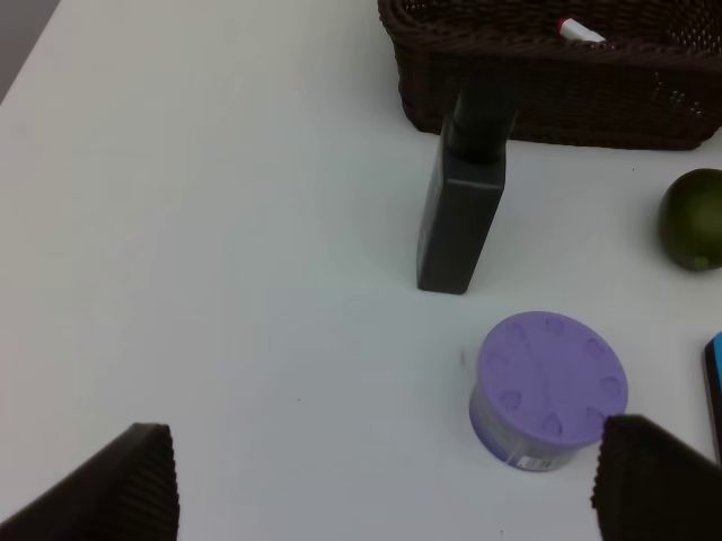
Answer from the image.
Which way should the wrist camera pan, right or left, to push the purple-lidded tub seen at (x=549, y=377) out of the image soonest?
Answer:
left
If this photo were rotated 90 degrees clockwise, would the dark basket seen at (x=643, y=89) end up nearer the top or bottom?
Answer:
bottom
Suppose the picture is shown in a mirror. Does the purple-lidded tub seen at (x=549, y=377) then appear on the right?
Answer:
no
